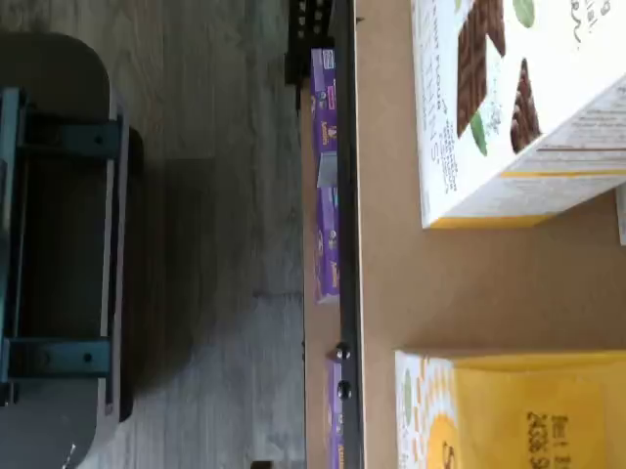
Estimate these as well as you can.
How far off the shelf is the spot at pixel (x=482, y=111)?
~9.6 centimetres

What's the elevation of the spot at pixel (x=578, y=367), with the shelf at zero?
~13.6 centimetres

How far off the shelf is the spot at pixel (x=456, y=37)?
~7.6 centimetres

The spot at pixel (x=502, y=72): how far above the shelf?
~11.4 centimetres

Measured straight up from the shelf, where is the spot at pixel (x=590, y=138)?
~12.9 centimetres

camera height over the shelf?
~26.8 centimetres

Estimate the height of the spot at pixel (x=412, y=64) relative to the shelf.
~0.0 centimetres

